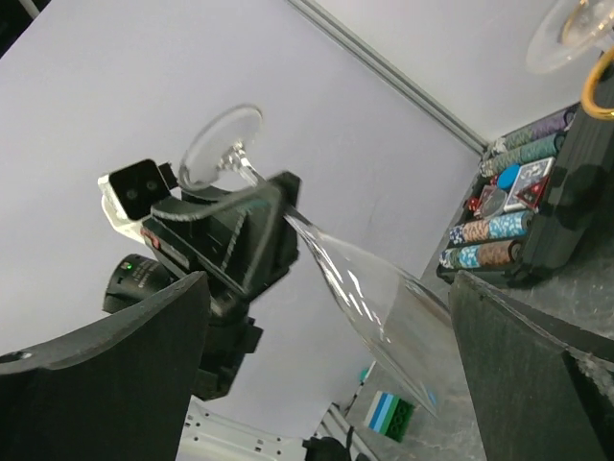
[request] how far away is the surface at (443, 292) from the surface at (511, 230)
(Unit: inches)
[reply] approximately 8.9 inches
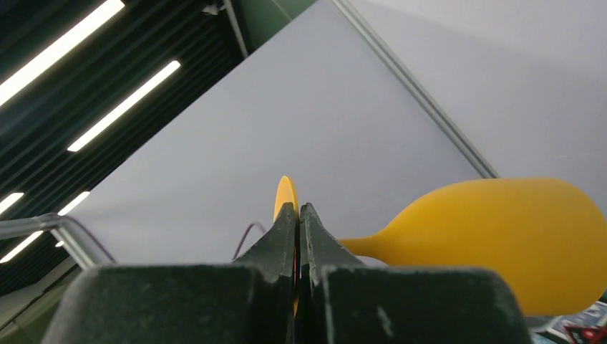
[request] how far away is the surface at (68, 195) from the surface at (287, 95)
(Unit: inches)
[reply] approximately 126.3 inches
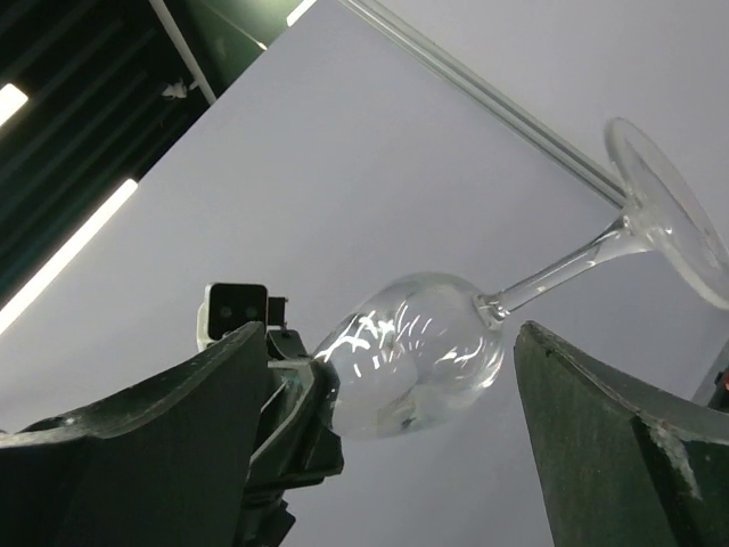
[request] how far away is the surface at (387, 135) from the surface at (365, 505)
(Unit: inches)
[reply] approximately 24.3 inches
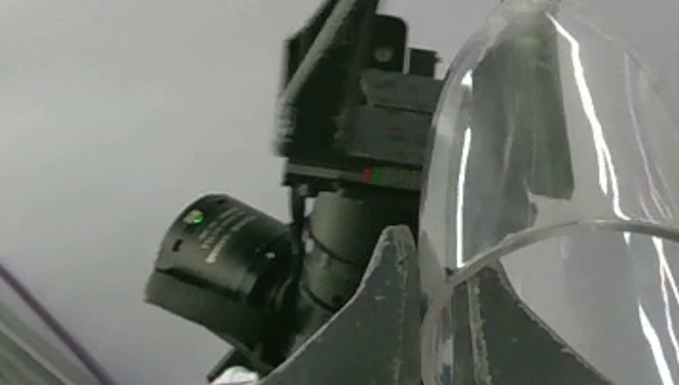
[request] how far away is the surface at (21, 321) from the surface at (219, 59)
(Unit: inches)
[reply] approximately 12.9 inches
